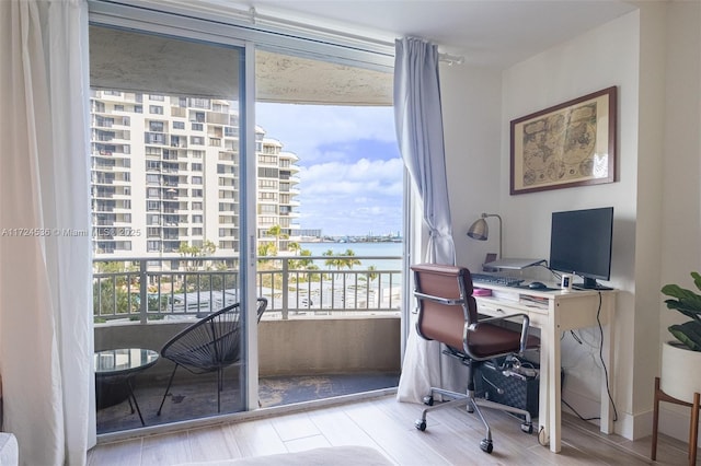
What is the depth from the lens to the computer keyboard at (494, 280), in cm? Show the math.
Edges: (471, 275), (523, 281)
Physical size parallel to the image plane ≈ 33.5 cm
Size in the image = √((523 - 471)² + (281 - 275)²) = 52 px
Focal length ≈ 400 px
Depth = focal length × physical size / size in the image = 400 × 33.5 / 52 = 257.7 cm
